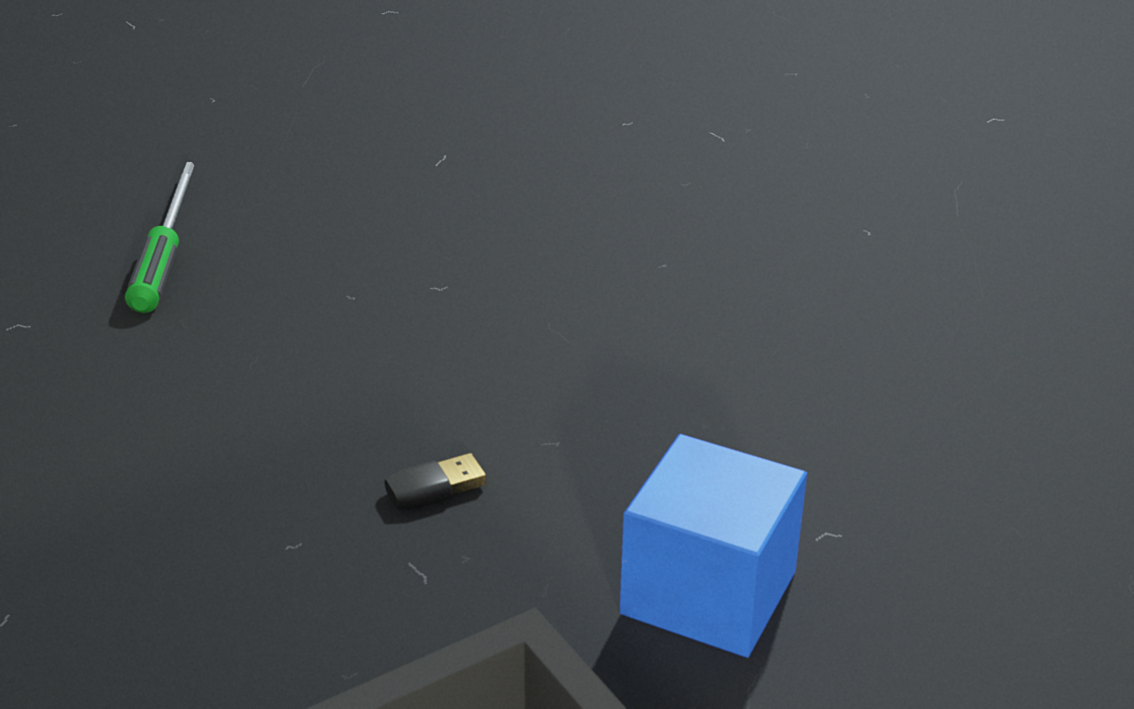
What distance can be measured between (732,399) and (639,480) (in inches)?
2.16

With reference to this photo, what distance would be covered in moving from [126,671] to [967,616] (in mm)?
240

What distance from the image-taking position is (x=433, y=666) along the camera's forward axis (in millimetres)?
363

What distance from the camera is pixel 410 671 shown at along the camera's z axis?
362 mm

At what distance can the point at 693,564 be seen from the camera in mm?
459

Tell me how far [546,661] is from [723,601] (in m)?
0.108

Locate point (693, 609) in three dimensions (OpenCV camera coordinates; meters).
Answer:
(0.035, 0.071, 0.469)

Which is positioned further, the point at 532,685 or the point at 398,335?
the point at 398,335

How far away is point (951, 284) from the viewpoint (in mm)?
629

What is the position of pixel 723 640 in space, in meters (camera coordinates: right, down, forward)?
(0.044, 0.080, 0.470)

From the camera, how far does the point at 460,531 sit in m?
0.512

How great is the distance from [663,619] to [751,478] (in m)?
0.048

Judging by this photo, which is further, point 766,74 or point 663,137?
point 766,74

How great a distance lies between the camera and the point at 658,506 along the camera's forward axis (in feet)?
1.517

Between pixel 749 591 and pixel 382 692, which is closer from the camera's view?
pixel 382 692

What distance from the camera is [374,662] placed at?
0.467 meters

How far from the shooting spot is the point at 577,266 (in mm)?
637
